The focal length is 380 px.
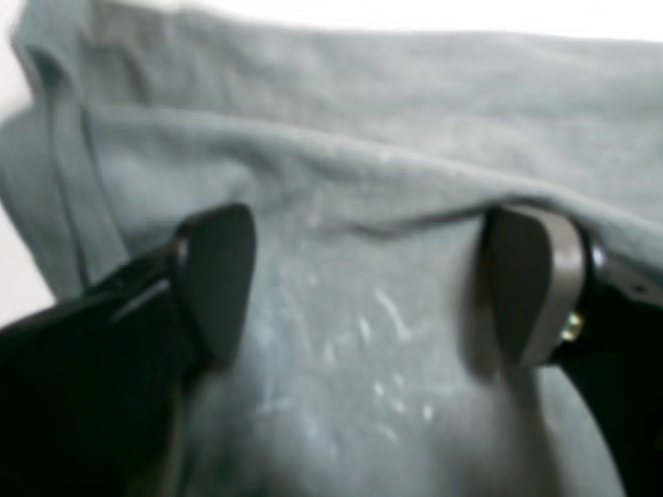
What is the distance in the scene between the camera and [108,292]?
0.072 metres

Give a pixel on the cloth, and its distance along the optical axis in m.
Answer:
[408,103], 0.115 m

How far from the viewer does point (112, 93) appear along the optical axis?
0.425 feet

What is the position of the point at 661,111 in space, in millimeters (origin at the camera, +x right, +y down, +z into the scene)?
(99, -41, 101)

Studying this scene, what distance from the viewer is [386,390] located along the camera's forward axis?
100 millimetres

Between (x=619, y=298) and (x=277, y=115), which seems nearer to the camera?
(x=619, y=298)

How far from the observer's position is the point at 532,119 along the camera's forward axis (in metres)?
0.109

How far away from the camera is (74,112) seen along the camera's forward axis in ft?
0.423

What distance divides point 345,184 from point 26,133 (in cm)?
10.5

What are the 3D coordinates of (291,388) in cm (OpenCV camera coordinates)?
(-1.1, 3.8, 10.4)

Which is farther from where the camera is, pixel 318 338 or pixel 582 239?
pixel 318 338

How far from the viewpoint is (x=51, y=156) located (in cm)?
12.7

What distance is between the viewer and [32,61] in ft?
0.459

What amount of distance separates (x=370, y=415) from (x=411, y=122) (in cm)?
8.7

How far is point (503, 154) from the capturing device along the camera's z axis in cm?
10.8

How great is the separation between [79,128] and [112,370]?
93mm

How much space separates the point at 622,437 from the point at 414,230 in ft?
0.217

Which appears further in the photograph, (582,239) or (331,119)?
(331,119)
